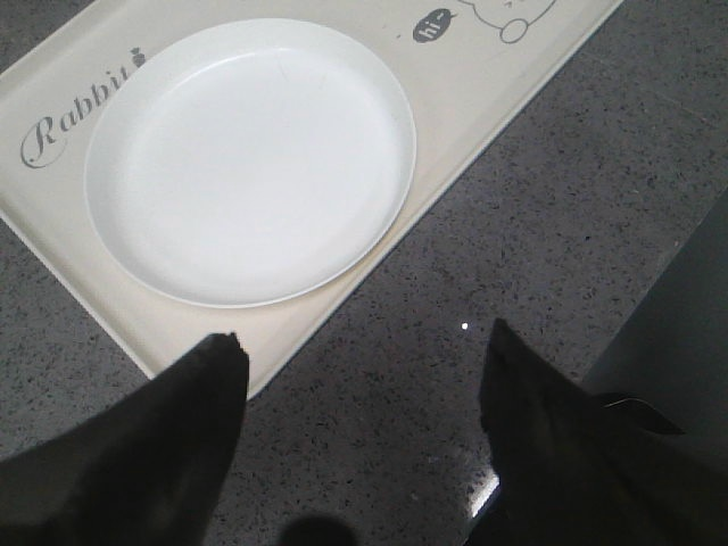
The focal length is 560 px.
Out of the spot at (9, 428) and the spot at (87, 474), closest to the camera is the spot at (87, 474).
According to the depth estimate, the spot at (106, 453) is 7.1 cm from the camera.
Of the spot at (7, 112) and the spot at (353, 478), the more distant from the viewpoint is the spot at (7, 112).
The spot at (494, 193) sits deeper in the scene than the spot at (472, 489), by 5.7 cm.
